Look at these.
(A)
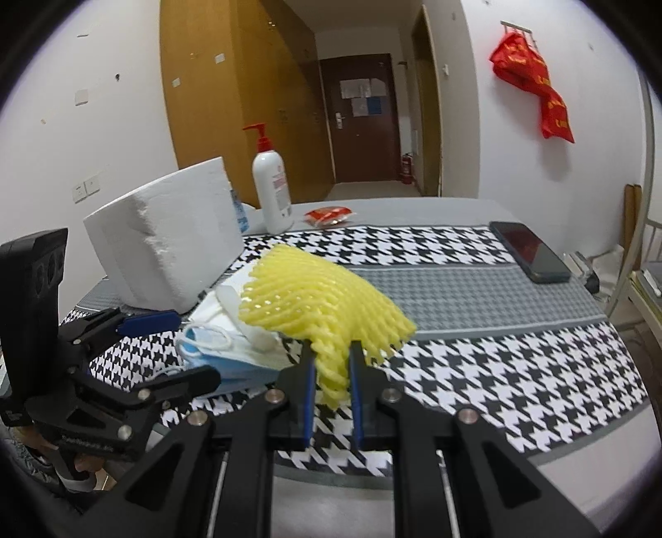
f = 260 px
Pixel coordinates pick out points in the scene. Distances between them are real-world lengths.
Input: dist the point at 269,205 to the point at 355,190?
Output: I get 315.1cm.
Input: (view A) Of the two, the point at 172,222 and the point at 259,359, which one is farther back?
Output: the point at 172,222
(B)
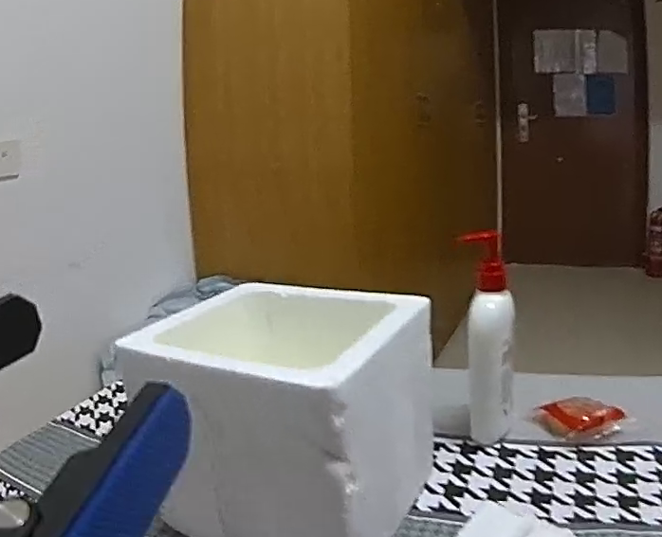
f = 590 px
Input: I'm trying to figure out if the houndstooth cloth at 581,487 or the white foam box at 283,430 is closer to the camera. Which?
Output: That would be the white foam box.
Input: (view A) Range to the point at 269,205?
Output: Maybe 40.2cm.
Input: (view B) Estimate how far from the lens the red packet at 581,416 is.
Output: Around 49.9cm.
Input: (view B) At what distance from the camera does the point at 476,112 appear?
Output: It's roughly 313.7cm from the lens.
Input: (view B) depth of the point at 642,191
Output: Around 345.3cm.
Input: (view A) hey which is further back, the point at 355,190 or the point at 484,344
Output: The point at 355,190 is further away.
